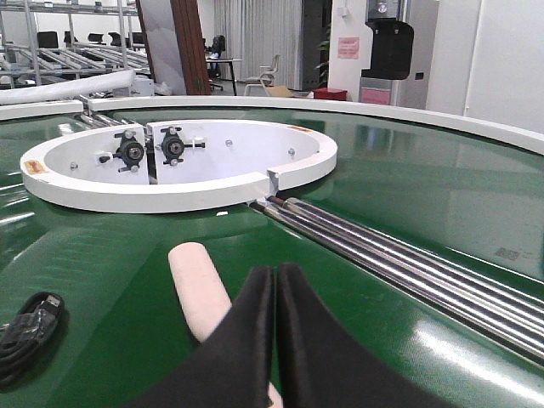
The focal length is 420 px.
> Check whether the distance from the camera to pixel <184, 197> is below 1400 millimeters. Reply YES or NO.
YES
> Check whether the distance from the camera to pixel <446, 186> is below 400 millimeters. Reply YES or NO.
NO
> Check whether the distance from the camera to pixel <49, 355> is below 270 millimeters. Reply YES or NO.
NO
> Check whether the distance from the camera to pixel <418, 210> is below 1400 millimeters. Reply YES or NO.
YES
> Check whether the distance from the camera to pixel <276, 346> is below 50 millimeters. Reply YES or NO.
NO
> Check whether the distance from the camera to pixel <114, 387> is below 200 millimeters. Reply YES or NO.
NO
